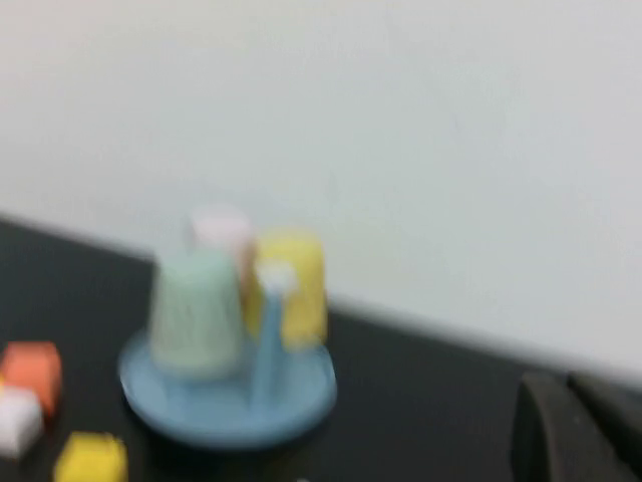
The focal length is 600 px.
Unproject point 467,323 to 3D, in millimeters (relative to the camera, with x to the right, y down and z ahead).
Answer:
(152, 74, 597)

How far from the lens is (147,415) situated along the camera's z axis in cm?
44.0

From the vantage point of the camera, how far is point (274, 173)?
24.20 inches

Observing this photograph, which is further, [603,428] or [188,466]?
[188,466]

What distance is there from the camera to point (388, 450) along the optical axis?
451mm

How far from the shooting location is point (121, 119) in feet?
2.186

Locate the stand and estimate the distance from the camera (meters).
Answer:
(228,403), 0.460 meters

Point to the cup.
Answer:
[197, 312]

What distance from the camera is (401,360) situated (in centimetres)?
55.1

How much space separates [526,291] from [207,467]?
0.324 meters

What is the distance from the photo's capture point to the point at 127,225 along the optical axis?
0.718 metres

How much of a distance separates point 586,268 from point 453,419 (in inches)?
6.96

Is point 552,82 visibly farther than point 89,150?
No

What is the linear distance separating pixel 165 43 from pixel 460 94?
300mm

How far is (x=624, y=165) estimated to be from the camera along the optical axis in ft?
1.591

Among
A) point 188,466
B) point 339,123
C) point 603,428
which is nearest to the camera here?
point 603,428

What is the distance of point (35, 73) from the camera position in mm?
688

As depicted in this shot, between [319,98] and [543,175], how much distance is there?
20.9cm

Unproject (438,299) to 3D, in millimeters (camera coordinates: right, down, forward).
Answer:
(124, 50, 597)
